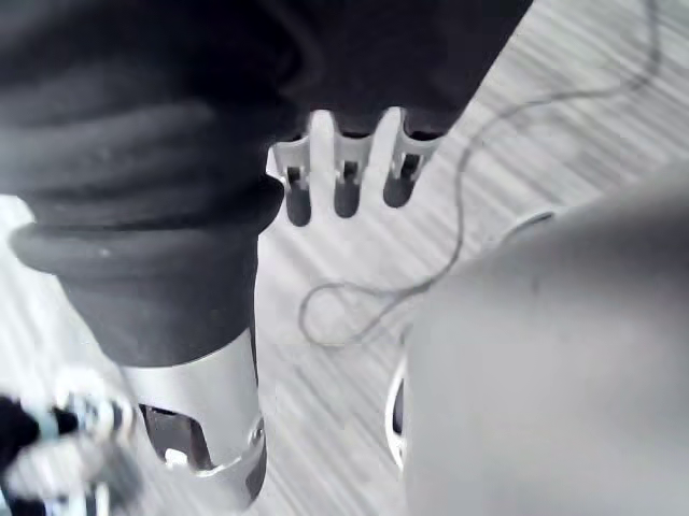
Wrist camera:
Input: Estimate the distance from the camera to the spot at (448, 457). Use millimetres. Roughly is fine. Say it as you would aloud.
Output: one hundred ninety-three millimetres
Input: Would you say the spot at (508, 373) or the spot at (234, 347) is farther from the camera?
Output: the spot at (508, 373)
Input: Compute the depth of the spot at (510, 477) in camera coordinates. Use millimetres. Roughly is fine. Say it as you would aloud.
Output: one hundred fifty-five millimetres
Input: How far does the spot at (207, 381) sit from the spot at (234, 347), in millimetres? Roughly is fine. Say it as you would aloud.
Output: eight millimetres
